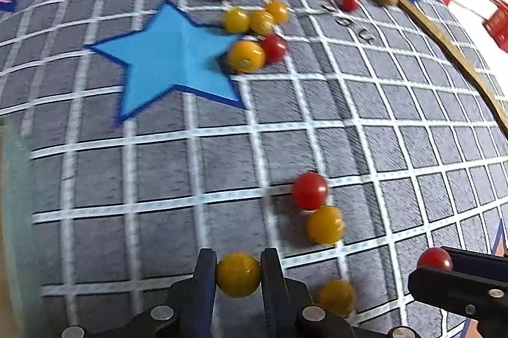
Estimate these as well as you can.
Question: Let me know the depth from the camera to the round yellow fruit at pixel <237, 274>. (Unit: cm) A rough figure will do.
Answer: 11 cm

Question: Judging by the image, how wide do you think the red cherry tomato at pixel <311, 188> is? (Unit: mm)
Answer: 21 mm

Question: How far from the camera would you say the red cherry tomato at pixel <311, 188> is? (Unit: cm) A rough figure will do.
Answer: 16 cm

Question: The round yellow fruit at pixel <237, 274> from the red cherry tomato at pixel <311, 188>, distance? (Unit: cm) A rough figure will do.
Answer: 7 cm

